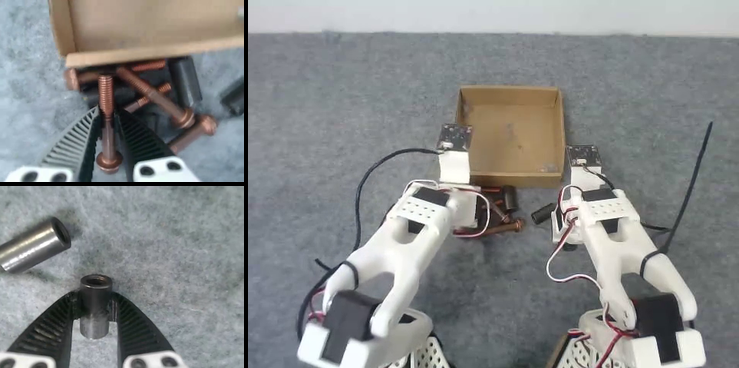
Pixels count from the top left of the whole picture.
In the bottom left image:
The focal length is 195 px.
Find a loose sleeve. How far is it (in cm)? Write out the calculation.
Location: (33, 250)
Opposite edges: (25, 231), (41, 262)
Size in the image = √((41 − 25)² + (262 − 231)²) = 35 px
True size ≈ 1.7 cm
Depth = focal length × true size ÷ size in the image = 195 × 1.7 ÷ 35 = 9.5 cm
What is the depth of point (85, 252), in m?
0.112
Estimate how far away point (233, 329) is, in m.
0.125
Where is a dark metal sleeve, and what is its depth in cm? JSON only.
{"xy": [95, 326], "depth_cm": 11.0}
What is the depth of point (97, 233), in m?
0.108
